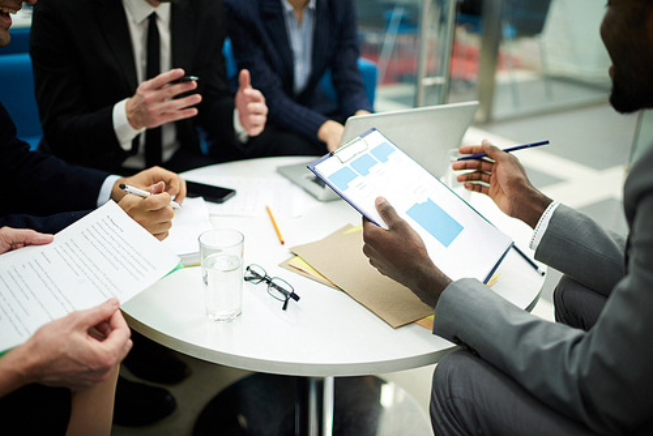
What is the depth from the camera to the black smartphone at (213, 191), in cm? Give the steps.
Edges: (185, 184), (235, 194)
Real span across the view ≈ 14.6 cm
Span in pixels = √((235 - 185)² + (194 - 184)²) = 51 px
Focal length ≈ 500 px
Distance = focal length · real span / span in pixels = 500 · 14.6 / 51 = 143.1 cm
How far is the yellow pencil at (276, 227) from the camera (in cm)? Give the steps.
Edges: (266, 205), (283, 244)
Real span across the view ≈ 10.9 cm
Span in pixels = √((283 - 266)² + (244 - 205)²) = 43 px
Distance = focal length · real span / span in pixels = 500 · 10.9 / 43 = 126.7 cm
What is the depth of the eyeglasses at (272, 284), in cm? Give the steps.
Edges: (248, 265), (296, 301)
Real span across the view ≈ 12.4 cm
Span in pixels = √((296 - 248)² + (301 - 265)²) = 60 px
Distance = focal length · real span / span in pixels = 500 · 12.4 / 60 = 103.3 cm
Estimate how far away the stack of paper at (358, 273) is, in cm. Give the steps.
Edges: (324, 237), (426, 317)
Real span across the view ≈ 28.0 cm
Span in pixels = √((426 - 324)² + (317 - 237)²) = 130 px
Distance = focal length · real span / span in pixels = 500 · 28.0 / 130 = 107.7 cm
